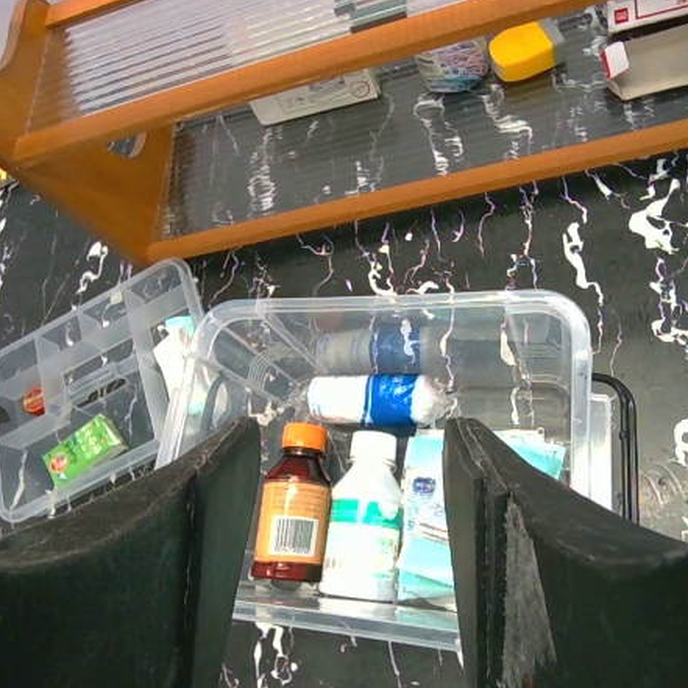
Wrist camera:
**Question:** Pulling the green packet at [95, 443] to centre it in the picture: is the leading edge its left or right side?
**Answer:** right

**Question:** Say the green packet at [95, 443] is blown rightward. Does it drift toward the middle or the edge of the image?
**Answer:** the middle

